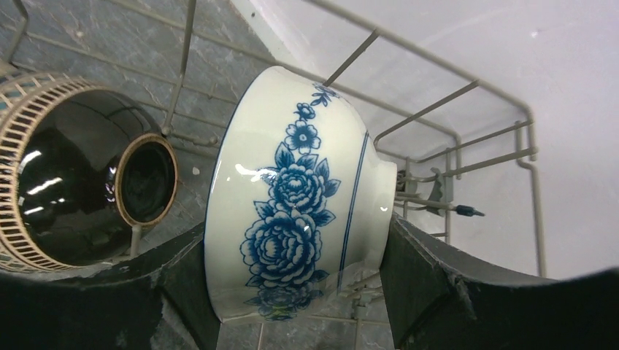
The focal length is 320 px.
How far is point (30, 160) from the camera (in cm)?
13.2
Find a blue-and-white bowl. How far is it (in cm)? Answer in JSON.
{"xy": [299, 207], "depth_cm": 10.1}
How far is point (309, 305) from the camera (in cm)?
11.4
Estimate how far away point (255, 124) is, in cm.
10.2
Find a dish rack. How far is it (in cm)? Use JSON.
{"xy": [362, 293], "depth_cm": 32.6}
